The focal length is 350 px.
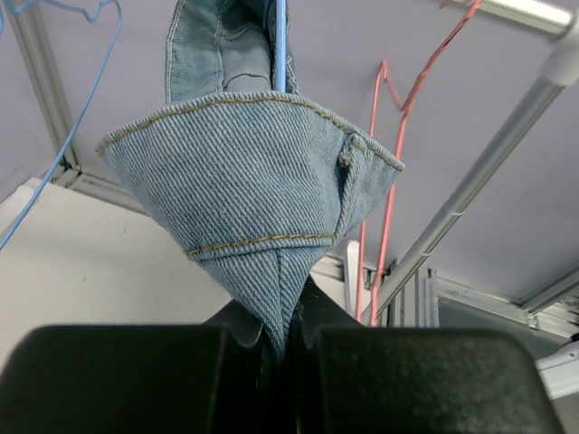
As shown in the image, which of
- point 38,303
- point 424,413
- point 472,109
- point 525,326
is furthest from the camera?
point 525,326

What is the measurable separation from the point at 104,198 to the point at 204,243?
0.70 m

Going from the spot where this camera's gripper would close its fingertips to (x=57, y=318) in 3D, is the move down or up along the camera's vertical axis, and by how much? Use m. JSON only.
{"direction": "down", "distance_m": 0.129}

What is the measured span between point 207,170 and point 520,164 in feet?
1.92

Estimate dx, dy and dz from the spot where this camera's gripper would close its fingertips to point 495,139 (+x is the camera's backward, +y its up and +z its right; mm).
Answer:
(-166, 92, 186)

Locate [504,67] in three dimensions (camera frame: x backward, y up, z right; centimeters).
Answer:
(-44.2, 19.4, 27.1)

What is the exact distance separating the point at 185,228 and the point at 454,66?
0.48 m

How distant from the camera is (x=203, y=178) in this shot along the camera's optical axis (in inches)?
3.47

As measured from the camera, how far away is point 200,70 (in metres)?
0.14

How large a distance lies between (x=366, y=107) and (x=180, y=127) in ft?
1.57

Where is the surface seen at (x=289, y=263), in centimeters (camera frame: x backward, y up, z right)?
(-8.9, -1.1, 0.0)

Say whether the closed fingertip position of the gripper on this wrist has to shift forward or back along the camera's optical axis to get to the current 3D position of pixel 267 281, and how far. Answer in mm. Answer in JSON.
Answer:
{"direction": "back", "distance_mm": 63}

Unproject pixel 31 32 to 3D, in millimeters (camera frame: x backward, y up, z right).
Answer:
(-547, 295, -406)

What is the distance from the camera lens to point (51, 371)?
3.1 centimetres

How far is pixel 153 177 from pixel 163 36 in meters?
0.52

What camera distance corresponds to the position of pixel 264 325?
0.08m

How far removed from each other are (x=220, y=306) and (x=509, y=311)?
1.960ft

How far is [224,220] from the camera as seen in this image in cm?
8.8

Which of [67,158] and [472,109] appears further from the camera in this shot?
[67,158]

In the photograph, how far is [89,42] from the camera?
0.55 m

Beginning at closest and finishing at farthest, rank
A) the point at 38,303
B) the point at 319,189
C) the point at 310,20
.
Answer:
the point at 319,189 → the point at 310,20 → the point at 38,303

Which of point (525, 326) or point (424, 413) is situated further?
point (525, 326)

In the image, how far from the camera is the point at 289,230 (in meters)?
0.09

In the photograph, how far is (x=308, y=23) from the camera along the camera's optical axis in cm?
45.6

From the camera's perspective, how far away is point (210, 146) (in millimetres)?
88

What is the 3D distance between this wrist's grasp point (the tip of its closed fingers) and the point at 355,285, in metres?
0.55

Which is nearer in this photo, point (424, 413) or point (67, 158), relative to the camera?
point (424, 413)
